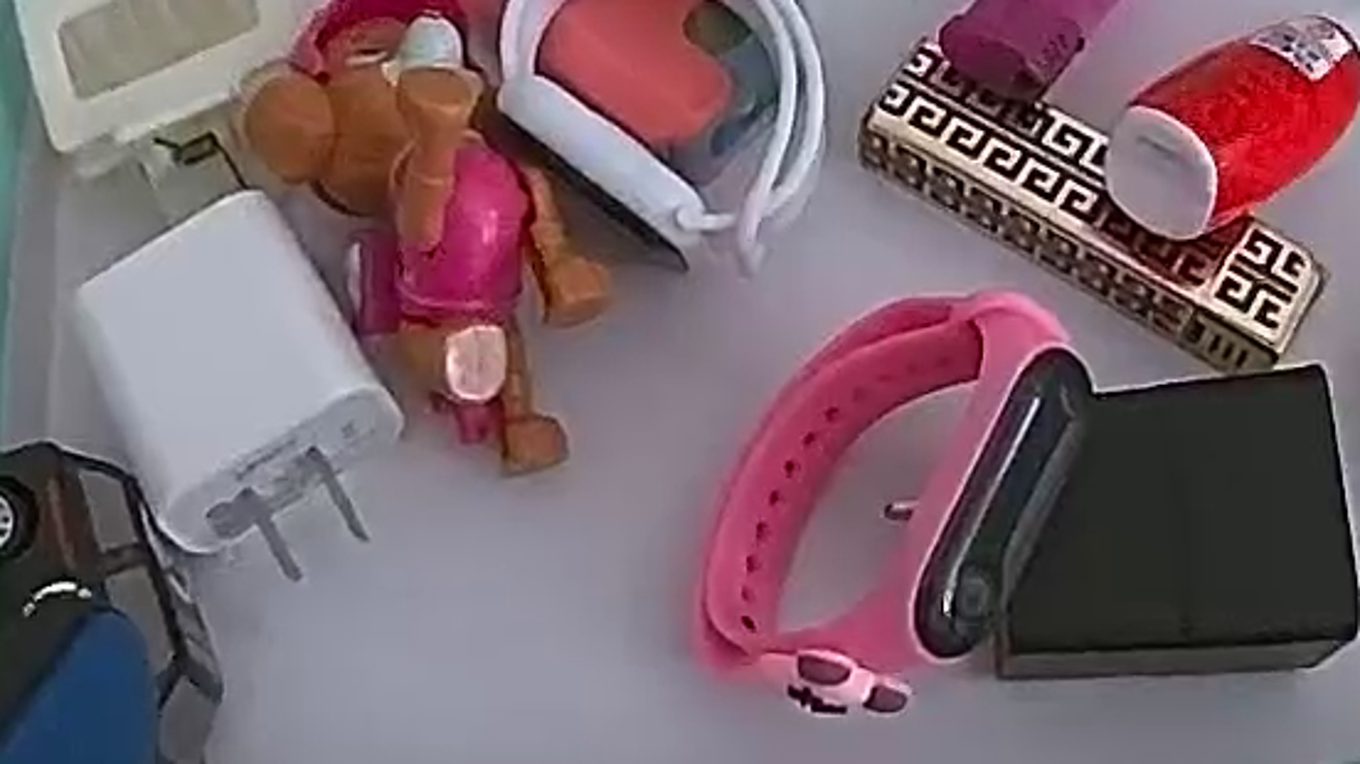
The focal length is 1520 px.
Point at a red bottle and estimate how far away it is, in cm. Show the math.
Pixel: (1238, 107)
Endpoints: (1204, 50), (1302, 179)
Size in the image = sqrt((1302 - 1204)^2 + (179 - 50)^2) = 162 px
Actual size: about 2.6 cm
Depth = focal length * actual size / size in the image = 1520 * 2.6 / 162 = 24.4 cm
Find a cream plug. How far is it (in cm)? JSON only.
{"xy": [153, 33], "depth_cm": 25.3}
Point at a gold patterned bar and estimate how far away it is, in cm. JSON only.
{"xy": [1090, 218], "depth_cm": 24.1}
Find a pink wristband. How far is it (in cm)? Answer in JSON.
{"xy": [868, 489], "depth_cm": 23.5}
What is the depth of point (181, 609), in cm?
20.7
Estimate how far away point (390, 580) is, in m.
0.229
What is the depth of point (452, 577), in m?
0.229
